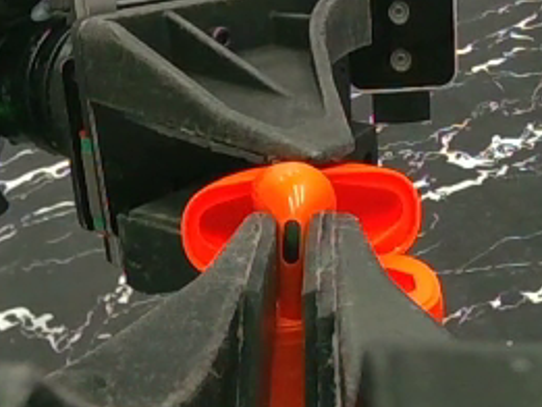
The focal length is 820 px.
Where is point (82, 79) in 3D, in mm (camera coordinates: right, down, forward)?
(-48, -32, 212)

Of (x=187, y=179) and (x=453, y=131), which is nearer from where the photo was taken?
(x=187, y=179)

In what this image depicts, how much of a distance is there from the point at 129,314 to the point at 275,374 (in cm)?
32.8

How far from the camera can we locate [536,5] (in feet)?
2.23

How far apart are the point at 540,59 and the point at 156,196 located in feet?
1.50

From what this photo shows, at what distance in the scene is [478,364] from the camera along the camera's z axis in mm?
34

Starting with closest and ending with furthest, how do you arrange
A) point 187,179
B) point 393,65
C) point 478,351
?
point 478,351 → point 187,179 → point 393,65

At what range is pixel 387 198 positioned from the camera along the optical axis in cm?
16.4

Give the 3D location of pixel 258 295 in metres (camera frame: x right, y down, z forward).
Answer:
(-0.001, 0.012, 0.110)

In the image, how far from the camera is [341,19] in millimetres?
242

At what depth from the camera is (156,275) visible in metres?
0.22

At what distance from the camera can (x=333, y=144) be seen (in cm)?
16.7

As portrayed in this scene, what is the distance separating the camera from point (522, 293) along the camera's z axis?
0.41 m

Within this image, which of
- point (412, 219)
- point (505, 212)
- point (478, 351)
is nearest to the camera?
point (478, 351)

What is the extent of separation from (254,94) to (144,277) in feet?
0.19

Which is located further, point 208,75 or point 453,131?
point 453,131

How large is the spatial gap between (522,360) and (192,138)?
15.9 centimetres

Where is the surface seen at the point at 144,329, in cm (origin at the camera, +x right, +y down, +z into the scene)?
(-1.4, 1.4, 9.2)

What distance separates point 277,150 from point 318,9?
0.249 ft

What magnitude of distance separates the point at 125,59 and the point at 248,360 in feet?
0.39

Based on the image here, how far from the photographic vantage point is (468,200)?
48.2cm

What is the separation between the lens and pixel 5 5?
273mm

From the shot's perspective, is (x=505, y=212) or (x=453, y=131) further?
(x=453, y=131)
